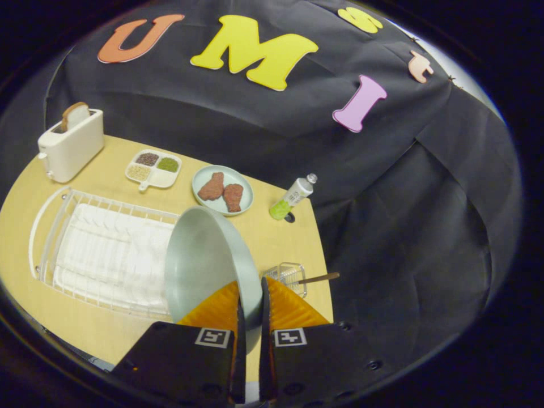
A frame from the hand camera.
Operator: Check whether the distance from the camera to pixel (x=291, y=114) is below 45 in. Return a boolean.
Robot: True
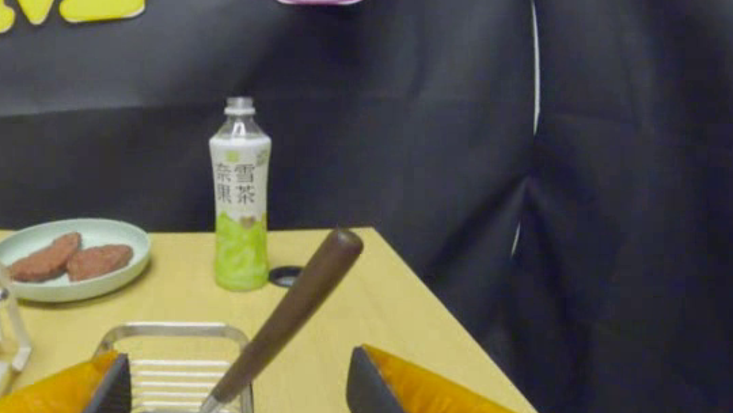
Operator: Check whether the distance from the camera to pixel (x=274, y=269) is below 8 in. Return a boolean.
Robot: False
